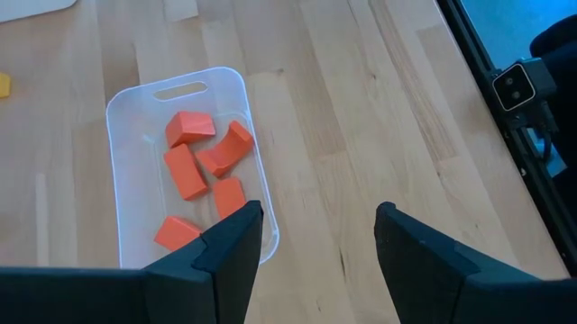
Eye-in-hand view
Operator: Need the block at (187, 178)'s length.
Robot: 65 mm
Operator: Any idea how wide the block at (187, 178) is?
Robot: 31 mm
